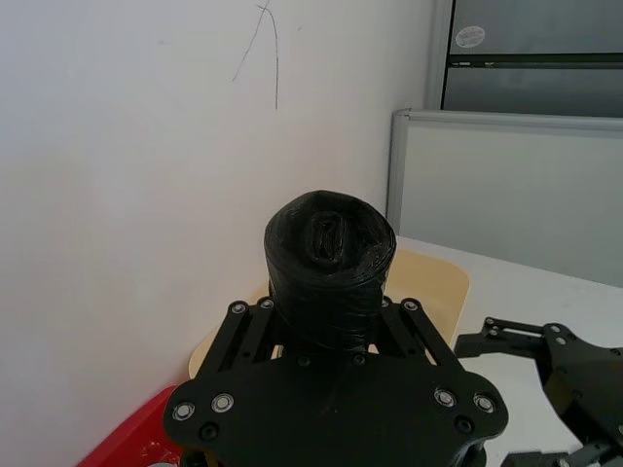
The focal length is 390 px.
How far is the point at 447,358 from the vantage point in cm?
12.6

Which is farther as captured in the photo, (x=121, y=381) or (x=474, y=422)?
(x=121, y=381)

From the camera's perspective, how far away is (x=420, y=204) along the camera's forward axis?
873 millimetres

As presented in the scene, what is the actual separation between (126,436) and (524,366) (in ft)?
1.520

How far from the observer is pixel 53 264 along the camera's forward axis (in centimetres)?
27.9

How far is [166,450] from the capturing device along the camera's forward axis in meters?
0.383

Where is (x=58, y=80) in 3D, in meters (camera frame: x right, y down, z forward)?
(-0.171, -0.107, 0.256)

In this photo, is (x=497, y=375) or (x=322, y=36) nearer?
(x=497, y=375)

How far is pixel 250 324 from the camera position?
0.142 metres

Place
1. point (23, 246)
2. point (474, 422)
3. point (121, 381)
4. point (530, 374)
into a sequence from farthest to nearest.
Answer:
point (530, 374) → point (121, 381) → point (23, 246) → point (474, 422)

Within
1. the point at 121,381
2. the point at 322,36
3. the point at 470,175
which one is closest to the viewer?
the point at 121,381

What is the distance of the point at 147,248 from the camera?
35.0 centimetres

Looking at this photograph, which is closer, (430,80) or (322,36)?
(322,36)

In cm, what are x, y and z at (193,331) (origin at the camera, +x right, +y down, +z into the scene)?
(-13.2, 10.4, 42.6)

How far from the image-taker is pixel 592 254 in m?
0.750

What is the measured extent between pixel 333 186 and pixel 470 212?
355 mm

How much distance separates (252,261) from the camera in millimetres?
495

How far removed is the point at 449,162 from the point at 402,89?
0.195 metres

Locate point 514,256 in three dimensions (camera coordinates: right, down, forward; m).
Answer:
(0.436, 0.040, 0.821)

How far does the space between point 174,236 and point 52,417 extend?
0.581 ft

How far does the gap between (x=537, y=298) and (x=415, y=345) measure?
1.868ft

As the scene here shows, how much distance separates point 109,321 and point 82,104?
178mm

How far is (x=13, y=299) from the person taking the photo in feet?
0.858
